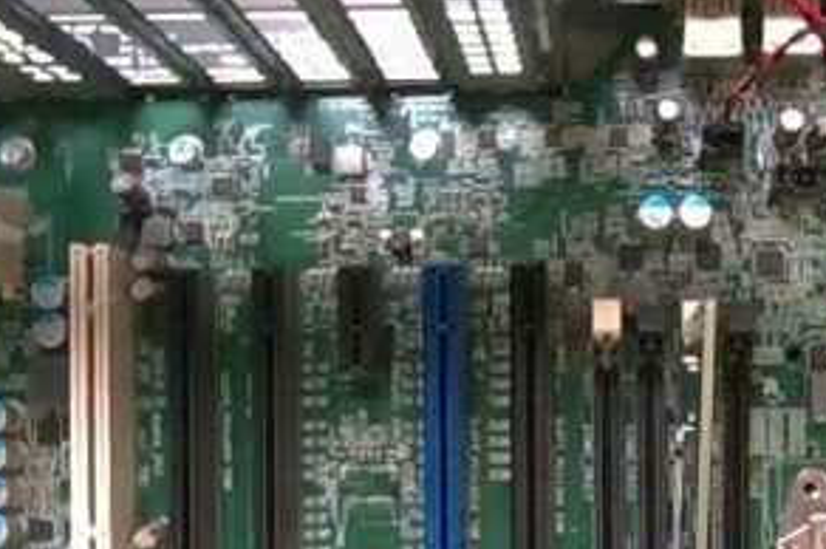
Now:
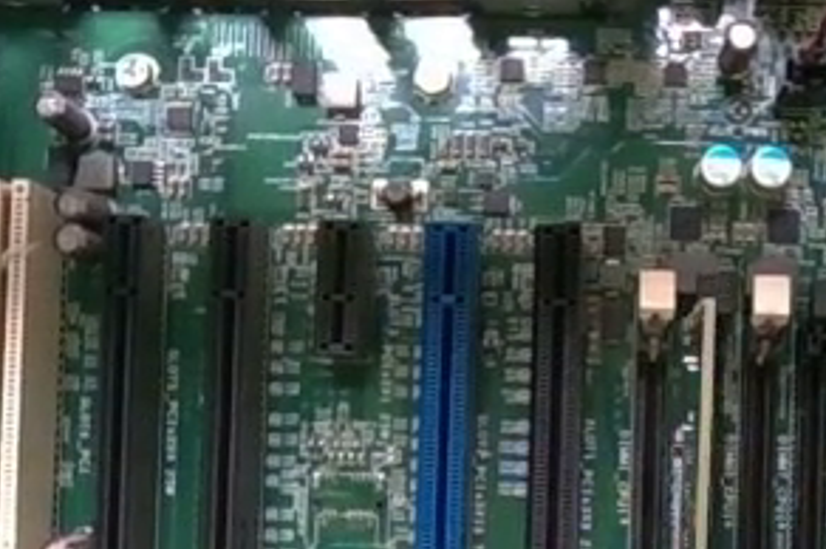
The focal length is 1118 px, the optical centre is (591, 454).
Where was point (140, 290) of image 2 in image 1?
[197, 327]
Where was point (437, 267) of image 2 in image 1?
[433, 301]
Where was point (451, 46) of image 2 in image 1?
[437, 120]
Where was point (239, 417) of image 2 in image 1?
[280, 425]
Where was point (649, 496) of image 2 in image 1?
[608, 477]
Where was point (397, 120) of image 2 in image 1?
[396, 181]
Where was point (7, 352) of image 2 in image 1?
[96, 382]
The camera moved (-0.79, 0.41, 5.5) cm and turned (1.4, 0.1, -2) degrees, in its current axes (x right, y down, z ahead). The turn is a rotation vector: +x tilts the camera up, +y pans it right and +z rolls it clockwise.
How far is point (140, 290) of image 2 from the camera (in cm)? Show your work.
In image 1: (197, 327)
Lens distortion: small
Without the rotation = (197, 327) rotated by (-1.4, -0.1, 2) degrees = (200, 341)
Shift in x = 200 - 140 = 60 px
Pixels from centre = 200 - 591 = -391 px
Depth = (focal length × move right - pixels from centre × move ahead) / shift = (1118 × (-0.79) - (-391) × 5.5) / 60 = (-883.22 - (-2150.5)) / 60 = 1267.28 / 60 = 21.1 cm
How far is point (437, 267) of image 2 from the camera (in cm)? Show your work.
In image 1: (433, 301)
Lens distortion: small
Without the rotation = (433, 301) rotated by (-1.4, -0.1, 2) degrees = (436, 323)
Shift in y = 323 - 267 = 56 px
Pixels from centre = 323 - 454 = -131 px
Depth = (focal length × move down - pixels from centre × move ahead) / shift = (1118 × 0.41 - (-131) × 5.5) / 56 = (458.38 - (-720.5)) / 56 = 1178.88 / 56 = 21.1 cm
